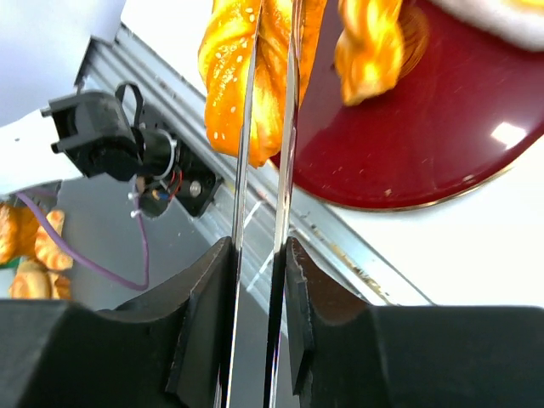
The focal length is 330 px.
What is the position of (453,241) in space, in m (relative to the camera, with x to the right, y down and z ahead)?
(0.149, 0.027, 0.271)

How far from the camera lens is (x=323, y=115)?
0.335 metres

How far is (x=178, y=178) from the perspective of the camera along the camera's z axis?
44.7cm

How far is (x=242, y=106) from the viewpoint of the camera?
6.15 inches

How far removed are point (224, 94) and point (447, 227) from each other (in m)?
0.214

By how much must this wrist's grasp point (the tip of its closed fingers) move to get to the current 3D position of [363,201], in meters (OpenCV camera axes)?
(0.090, -0.024, 0.159)

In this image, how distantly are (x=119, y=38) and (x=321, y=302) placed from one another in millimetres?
644

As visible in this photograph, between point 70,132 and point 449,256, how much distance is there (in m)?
0.379

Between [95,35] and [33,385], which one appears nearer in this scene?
[33,385]

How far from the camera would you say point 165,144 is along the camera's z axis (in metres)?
0.427

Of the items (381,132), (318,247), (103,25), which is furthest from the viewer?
(103,25)

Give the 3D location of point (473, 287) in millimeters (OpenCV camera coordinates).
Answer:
(160, 63, 263)

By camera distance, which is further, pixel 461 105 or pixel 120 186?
pixel 120 186

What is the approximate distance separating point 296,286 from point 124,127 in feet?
1.105

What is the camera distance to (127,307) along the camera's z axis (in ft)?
0.241

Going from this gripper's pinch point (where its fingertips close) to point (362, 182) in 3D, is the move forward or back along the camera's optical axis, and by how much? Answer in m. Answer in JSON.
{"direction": "forward", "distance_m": 0.161}

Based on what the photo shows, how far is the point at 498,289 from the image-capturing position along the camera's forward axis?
0.831 feet

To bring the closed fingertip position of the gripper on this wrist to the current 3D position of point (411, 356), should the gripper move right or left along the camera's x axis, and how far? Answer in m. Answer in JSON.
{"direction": "right", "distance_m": 0.019}

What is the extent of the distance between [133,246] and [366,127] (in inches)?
15.43

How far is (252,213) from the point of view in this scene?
39.3 cm

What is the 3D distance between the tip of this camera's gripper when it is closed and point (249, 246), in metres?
0.246

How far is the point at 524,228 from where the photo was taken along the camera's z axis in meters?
0.245

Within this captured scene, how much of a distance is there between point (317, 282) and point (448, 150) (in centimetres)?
22.9

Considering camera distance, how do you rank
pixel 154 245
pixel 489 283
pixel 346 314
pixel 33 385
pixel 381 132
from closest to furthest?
pixel 33 385, pixel 346 314, pixel 489 283, pixel 381 132, pixel 154 245

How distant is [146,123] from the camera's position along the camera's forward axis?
0.496 meters

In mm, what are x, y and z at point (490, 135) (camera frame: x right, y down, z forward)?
(168, -57, 254)
